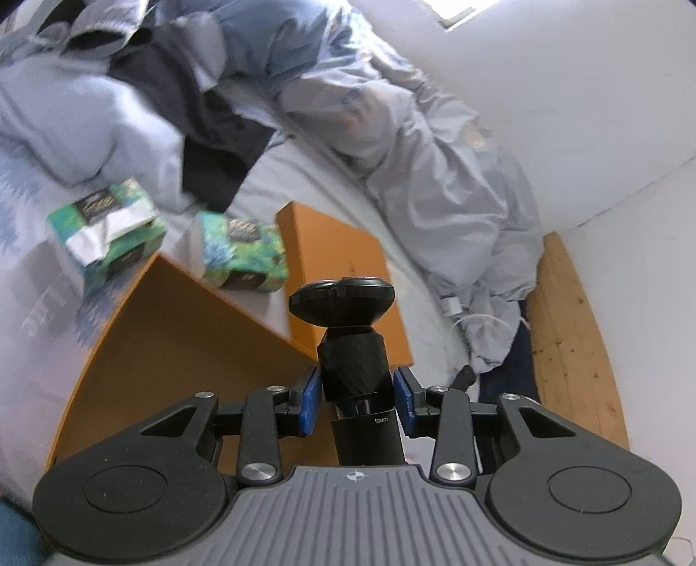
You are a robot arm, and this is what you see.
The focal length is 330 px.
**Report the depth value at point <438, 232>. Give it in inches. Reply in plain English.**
It's 31.1 in away.

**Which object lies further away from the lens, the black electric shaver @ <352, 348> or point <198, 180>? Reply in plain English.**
Point <198, 180>, by depth.

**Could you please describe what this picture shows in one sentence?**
A gripper holds a black device above a bed with rumpled bedding, orange box-like pieces and two green patterned packs.

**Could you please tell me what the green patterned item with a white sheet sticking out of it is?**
A pack of tissues

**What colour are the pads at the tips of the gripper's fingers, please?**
Blue

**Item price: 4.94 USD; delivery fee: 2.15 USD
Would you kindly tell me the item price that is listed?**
4.94 USD

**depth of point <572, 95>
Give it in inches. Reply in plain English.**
That's 33.5 in.

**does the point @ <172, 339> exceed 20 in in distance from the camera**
no

